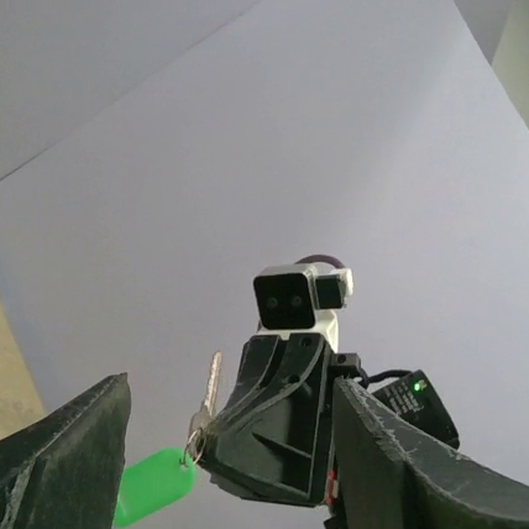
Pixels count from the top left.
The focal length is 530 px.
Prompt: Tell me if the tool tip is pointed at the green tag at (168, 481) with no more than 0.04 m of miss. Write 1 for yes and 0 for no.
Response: 0

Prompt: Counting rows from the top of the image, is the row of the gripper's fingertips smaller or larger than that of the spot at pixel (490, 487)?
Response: smaller

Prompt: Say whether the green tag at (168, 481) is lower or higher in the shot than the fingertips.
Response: lower

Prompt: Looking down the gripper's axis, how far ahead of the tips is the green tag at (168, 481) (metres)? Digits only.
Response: 0.010

